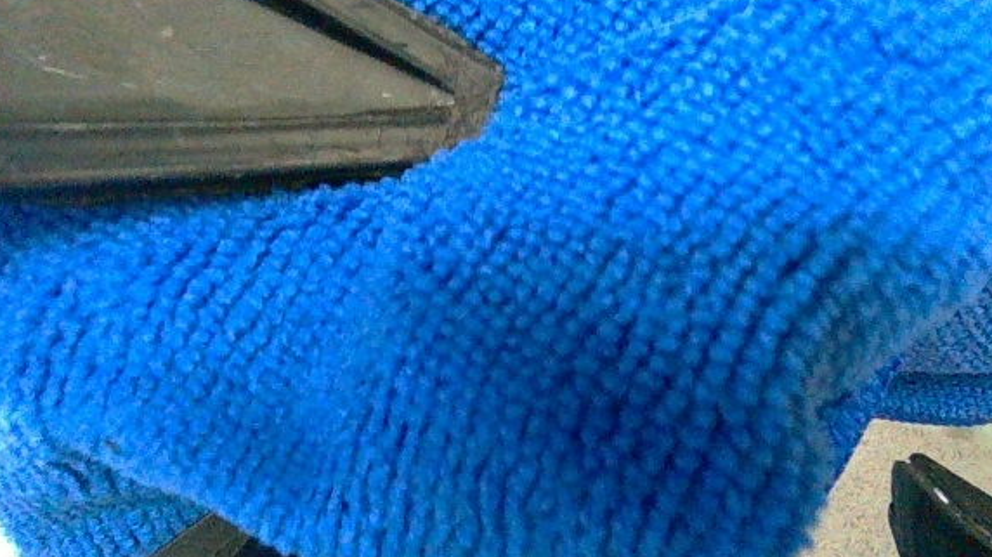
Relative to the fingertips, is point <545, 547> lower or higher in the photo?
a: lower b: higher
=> a
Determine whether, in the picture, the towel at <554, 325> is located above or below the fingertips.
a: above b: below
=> a
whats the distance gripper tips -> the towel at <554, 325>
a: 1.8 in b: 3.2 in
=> a
